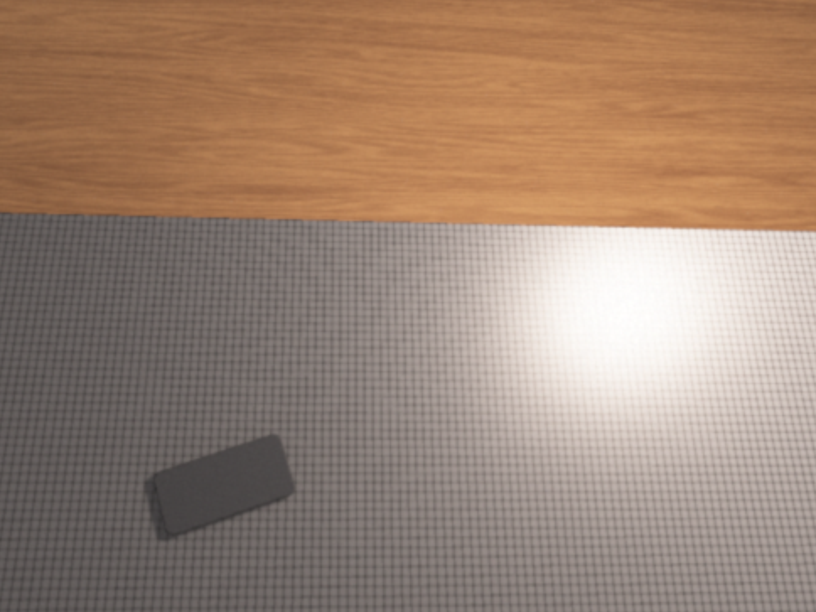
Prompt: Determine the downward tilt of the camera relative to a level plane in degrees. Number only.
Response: 71

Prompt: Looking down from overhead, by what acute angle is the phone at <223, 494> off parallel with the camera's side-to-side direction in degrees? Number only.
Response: 20

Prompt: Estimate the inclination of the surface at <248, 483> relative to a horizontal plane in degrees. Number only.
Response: 0

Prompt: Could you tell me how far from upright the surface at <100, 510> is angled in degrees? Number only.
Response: 90

